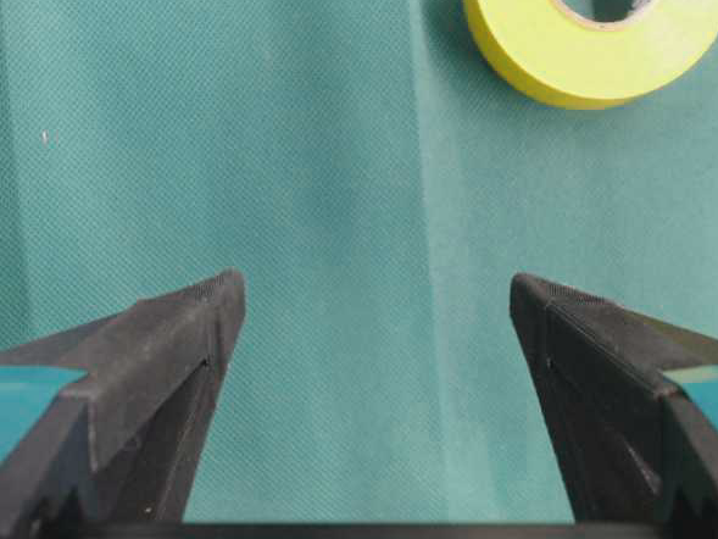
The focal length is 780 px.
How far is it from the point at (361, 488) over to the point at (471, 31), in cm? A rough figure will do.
Roughly 14 cm
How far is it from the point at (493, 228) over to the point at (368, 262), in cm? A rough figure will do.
Roughly 4 cm
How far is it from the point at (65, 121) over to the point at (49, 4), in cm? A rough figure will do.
Roughly 3 cm
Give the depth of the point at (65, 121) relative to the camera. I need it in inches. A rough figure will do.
Roughly 9 in
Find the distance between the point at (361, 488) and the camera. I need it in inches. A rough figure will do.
Roughly 9 in
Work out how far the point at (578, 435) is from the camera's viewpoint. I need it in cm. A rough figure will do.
Roughly 13 cm
